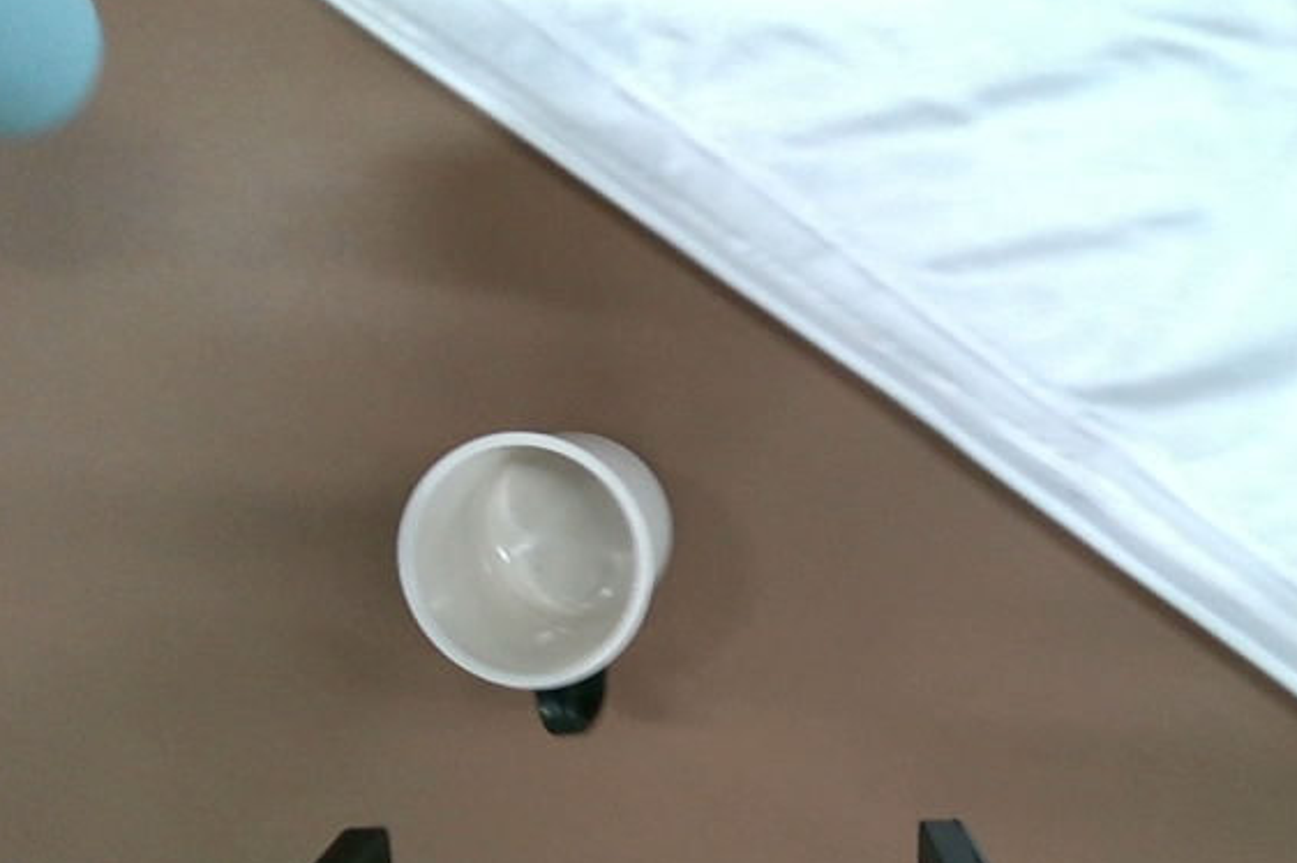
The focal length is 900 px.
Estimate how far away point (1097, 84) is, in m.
0.357
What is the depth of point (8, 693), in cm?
43.2
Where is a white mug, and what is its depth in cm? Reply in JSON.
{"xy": [536, 536], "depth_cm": 38.1}
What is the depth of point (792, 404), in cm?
38.3
